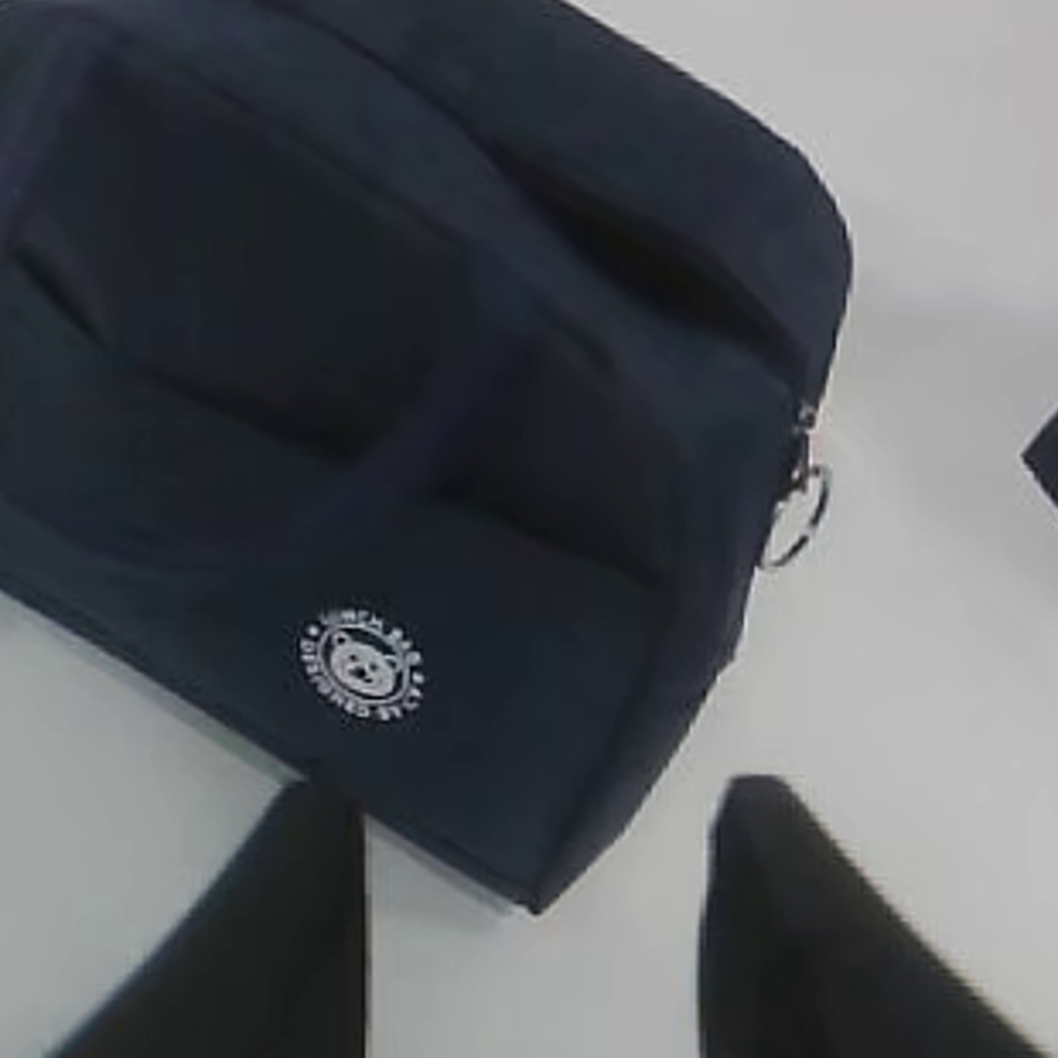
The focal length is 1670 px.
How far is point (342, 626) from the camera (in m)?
0.394
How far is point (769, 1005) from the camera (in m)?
0.095
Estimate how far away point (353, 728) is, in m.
0.419
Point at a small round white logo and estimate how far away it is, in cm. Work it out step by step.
Position in the image: (366, 663)
Edges: (329, 614), (399, 719)
Span in the image = sqrt((399 - 329)^2 + (719 - 614)^2) = 126 px
Actual span: about 3.2 cm
Depth = focal length * actual span / span in the image = 1670 * 3.2 / 126 = 42.4 cm
